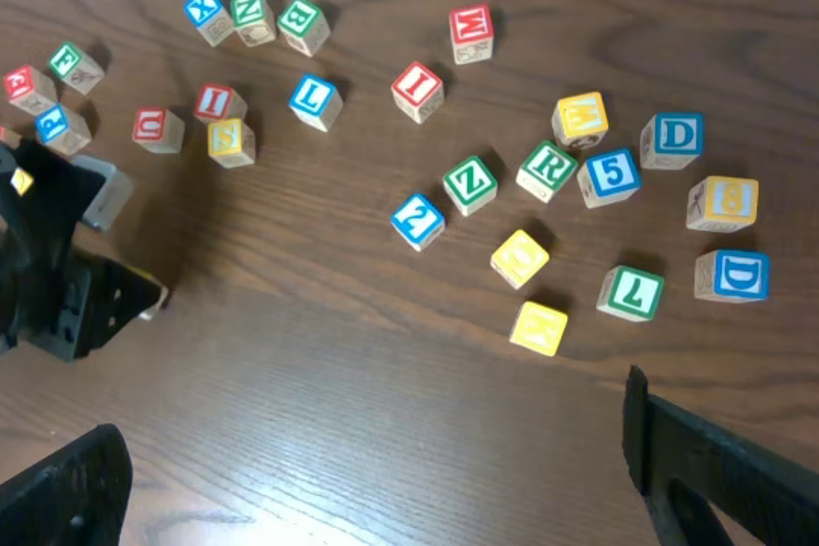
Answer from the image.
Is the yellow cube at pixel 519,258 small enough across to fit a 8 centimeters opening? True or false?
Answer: true
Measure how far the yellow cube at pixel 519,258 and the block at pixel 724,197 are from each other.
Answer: 13.9 centimeters
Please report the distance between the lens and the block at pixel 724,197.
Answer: 32.7 centimeters
